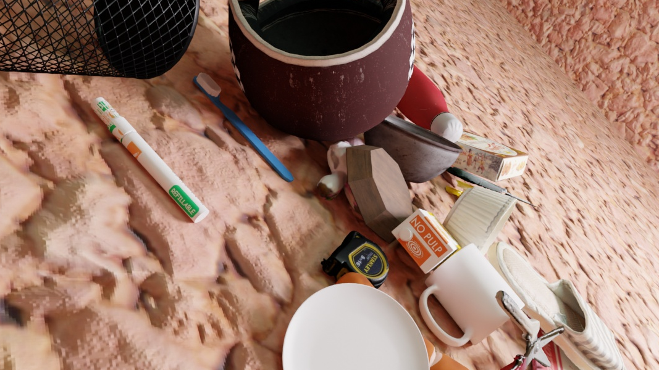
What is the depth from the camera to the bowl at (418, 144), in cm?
78.8
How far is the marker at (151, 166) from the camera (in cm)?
50.9
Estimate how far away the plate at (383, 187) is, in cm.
68.6
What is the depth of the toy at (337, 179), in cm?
70.1
